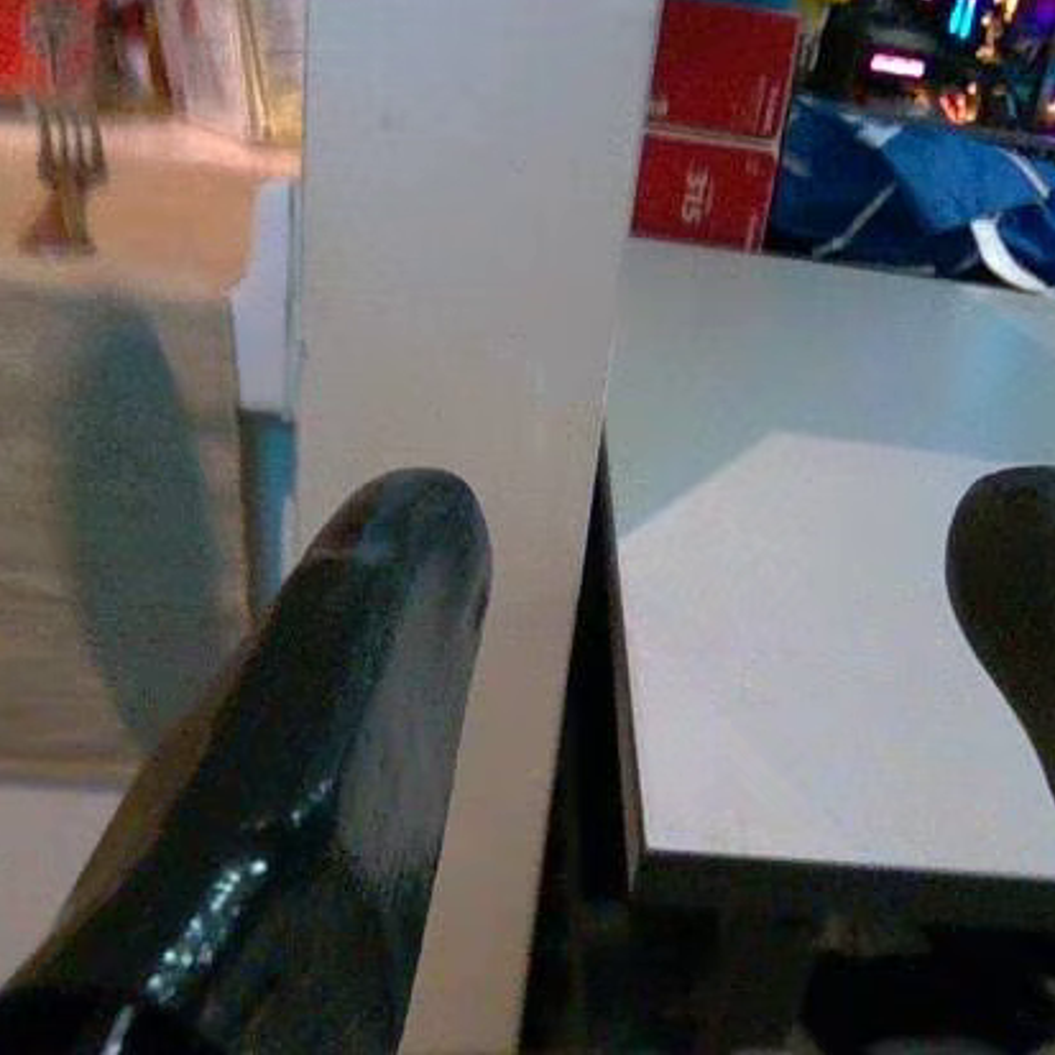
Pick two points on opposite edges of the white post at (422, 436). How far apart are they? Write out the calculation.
Actual span ≈ 8.6 cm
Opposite edges: (298, 431), (599, 444)
Span in the image = √((599 − 298)² + (444 − 431)²) = 301 px
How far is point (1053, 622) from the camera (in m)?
0.085
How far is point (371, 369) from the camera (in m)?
0.289
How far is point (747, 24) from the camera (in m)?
0.831
